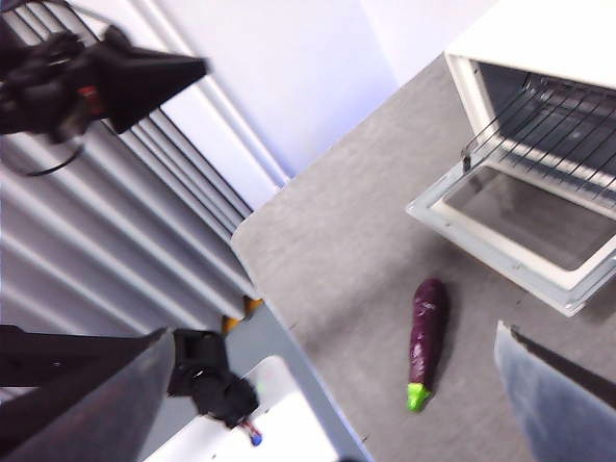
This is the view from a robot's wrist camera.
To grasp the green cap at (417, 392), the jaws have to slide right.
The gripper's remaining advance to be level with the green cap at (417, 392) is 0.322 m.
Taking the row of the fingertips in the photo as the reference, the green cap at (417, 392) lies below it.
